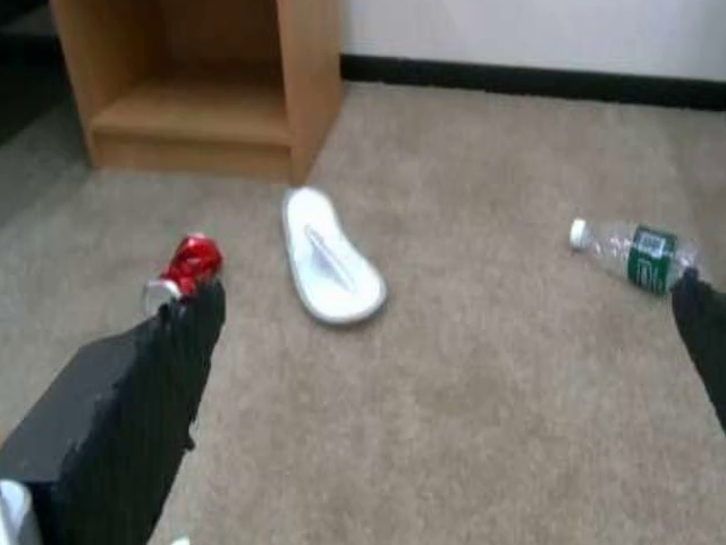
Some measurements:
- What is the distance between the camera and point (151, 274)? Answer in millimetres.
- ~818mm.
- Do you think point (705, 210) or point (508, 8) is closer to the camera?
- Point (705, 210).
- Guess how far point (674, 527) is from the lens. Answer in millimetres.
- ~497mm.
- Of the two, point (715, 175) and point (354, 36), which one is farther back?
- Point (354, 36).
- What's the z-distance of point (503, 235) from the camera? Answer in millimetres.
- ~841mm.
- What's the length of the vector from point (674, 527) to point (354, 36)? Answer in millimetres.
- ~1002mm.
